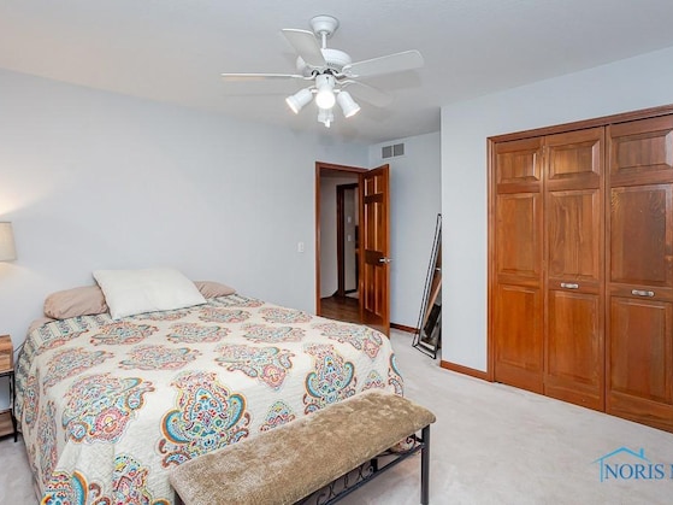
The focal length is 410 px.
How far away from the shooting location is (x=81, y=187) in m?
3.13

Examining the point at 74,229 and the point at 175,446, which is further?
the point at 74,229

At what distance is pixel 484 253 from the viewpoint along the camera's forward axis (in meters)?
3.47

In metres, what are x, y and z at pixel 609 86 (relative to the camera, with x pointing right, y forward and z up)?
(1.84, 2.75, 1.12)

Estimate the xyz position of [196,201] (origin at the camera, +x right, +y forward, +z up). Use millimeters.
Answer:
(-1264, 3740, 458)

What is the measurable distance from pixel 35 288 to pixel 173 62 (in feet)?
6.13

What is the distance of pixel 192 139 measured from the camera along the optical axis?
12.1 feet

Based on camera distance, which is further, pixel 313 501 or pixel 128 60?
pixel 128 60

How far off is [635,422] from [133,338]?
3.17 m

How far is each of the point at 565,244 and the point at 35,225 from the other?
3795 millimetres

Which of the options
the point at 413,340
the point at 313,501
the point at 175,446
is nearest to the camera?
the point at 175,446

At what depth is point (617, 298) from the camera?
8.92 ft

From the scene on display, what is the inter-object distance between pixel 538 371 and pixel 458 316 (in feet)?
2.61

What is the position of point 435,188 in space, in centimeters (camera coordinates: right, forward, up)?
(114, 472, 73)

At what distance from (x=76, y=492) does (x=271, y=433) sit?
0.68m

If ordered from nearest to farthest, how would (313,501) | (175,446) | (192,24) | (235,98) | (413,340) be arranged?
(175,446) → (313,501) → (192,24) → (235,98) → (413,340)

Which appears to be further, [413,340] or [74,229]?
[413,340]

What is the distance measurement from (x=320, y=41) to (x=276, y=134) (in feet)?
6.79

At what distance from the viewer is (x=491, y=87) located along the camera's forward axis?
3203 mm

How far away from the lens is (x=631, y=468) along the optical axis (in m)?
2.19

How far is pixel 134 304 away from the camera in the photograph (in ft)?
9.39

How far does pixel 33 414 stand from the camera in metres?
2.05

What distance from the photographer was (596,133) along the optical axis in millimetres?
2771
